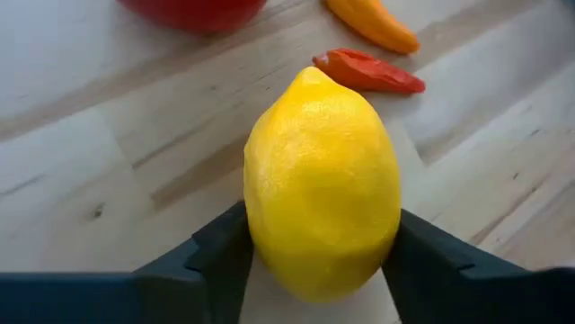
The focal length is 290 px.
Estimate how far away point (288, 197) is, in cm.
7.5
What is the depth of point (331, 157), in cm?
7.6
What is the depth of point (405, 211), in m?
0.092
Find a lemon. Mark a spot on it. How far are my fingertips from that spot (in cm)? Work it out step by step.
Where the fingertips would meet: pixel (316, 215), depth: about 11.0 cm
Lemon: pixel (321, 184), depth: about 7.5 cm
Forward = object depth - fingertip depth = 7.5 - 11.0 = -3.5 cm
Right of the fingertips: about -0.2 cm
Down from the fingertips: about -1.4 cm
Distance = sqrt(forward^2 + right^2 + down^2) = sqrt((-3.5)^2 + (-0.2)^2 + (-1.4)^2) = 3.8 cm
